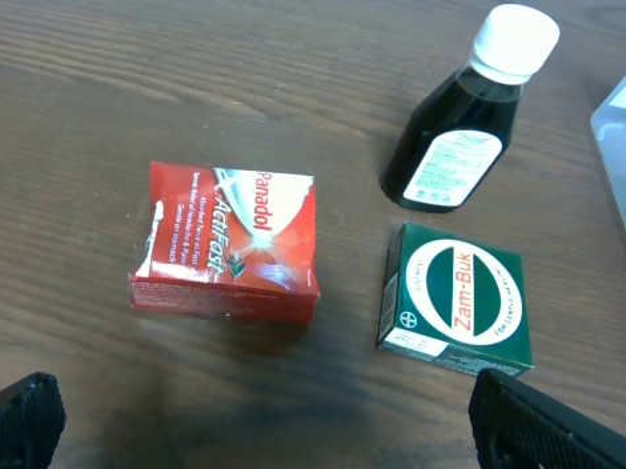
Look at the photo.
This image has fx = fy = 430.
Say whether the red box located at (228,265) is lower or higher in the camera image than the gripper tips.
higher
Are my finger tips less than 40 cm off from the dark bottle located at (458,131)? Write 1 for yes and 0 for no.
1
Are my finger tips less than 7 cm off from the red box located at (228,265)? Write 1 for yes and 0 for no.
0
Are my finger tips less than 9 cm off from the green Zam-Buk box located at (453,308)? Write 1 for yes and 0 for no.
0
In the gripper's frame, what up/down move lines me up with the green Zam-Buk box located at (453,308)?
4.3 cm down
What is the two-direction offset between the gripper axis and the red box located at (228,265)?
1.2 cm left; 2.2 cm down
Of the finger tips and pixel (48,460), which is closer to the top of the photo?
the finger tips
